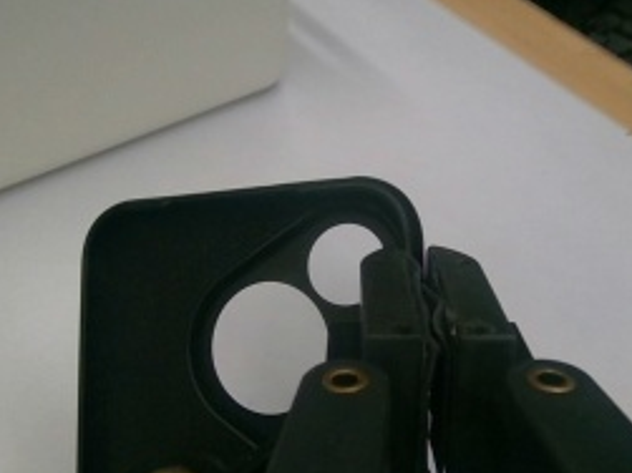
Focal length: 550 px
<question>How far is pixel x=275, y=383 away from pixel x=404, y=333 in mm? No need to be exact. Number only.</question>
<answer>141</answer>
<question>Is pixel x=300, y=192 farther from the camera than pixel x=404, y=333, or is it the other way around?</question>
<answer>pixel x=300, y=192</answer>
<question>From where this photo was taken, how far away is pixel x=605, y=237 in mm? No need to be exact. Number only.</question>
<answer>266</answer>
